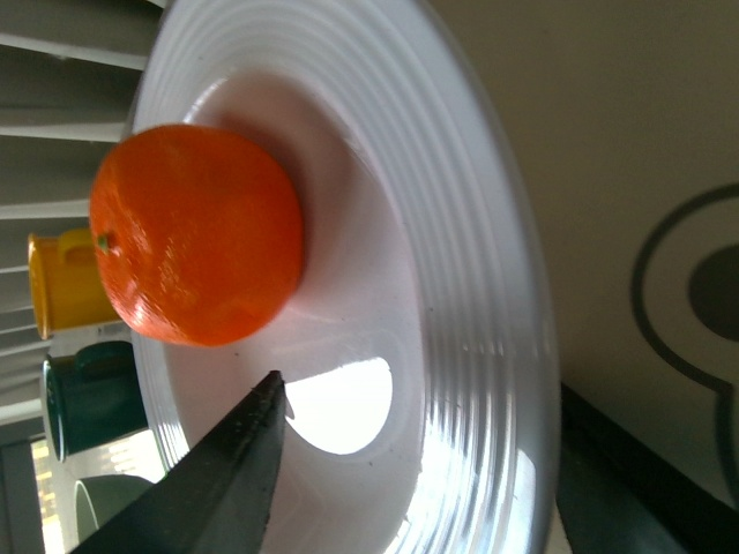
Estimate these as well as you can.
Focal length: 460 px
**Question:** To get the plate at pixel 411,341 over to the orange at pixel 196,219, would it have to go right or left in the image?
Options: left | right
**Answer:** left

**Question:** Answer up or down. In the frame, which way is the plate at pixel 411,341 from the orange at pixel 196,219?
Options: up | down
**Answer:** down

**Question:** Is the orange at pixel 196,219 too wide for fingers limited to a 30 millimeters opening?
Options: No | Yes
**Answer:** Yes

